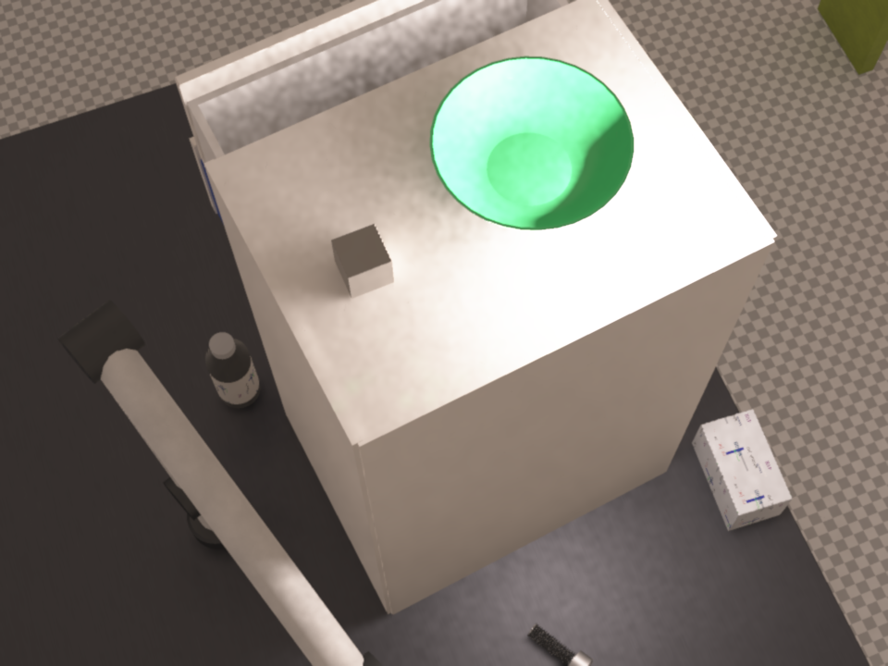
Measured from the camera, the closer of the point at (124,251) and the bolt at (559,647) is the bolt at (559,647).
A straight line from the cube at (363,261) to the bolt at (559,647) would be 0.69 m long.
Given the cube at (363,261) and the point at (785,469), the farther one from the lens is the point at (785,469).
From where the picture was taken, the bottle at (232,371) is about 1.62 m away.
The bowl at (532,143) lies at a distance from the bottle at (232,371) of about 0.62 m.
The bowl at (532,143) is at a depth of 1.15 m.
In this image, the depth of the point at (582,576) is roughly 1.62 m.
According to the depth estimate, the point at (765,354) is 2.75 m from the camera.
